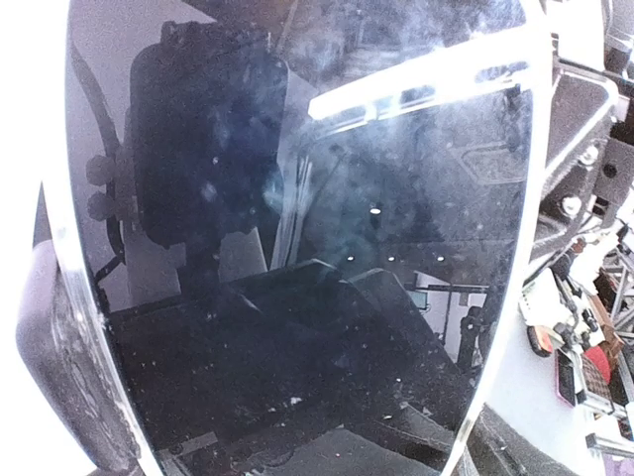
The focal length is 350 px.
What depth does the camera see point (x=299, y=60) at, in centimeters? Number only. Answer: 4.5
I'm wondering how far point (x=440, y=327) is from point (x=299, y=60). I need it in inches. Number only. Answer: 2.0
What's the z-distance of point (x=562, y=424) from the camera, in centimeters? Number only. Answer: 49.5
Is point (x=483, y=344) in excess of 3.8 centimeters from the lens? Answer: Yes
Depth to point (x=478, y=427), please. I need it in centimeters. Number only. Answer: 6.5
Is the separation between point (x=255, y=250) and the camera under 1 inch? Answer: No
